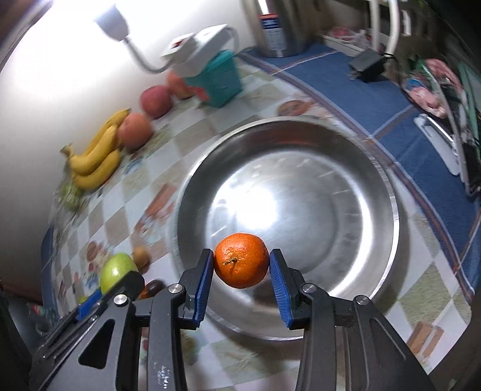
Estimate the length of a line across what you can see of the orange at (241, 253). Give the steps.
Real size: about 3.9 cm
Opposite edges: (241, 233), (241, 288)
Size in pixels = 288 - 233 = 55 px
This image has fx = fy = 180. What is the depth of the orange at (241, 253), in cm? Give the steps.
Depth = focal length * real size / size in pixels = 180 * 3.9 / 55 = 12.8 cm
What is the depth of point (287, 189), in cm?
20.5
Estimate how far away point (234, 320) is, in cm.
15.7
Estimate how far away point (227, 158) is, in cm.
21.9
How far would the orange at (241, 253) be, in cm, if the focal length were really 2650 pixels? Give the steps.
Depth = focal length * real size / size in pixels = 2650 * 3.9 / 55 = 187.9 cm
